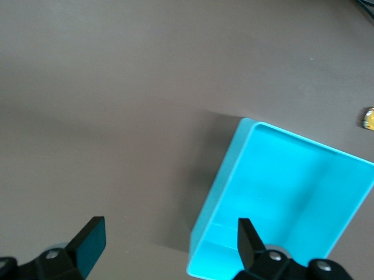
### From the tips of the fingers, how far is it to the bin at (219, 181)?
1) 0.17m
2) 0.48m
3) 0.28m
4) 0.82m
3) 0.28m

